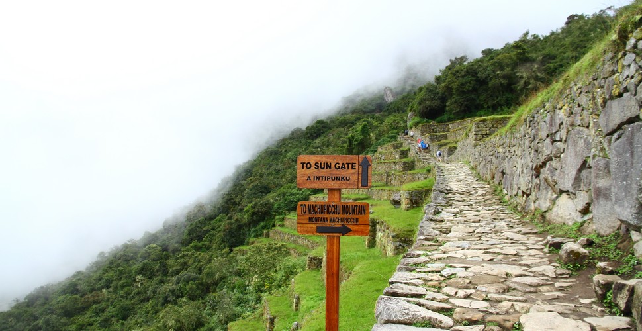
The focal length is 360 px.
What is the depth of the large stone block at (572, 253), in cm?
345.3
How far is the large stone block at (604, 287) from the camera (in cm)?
264.5
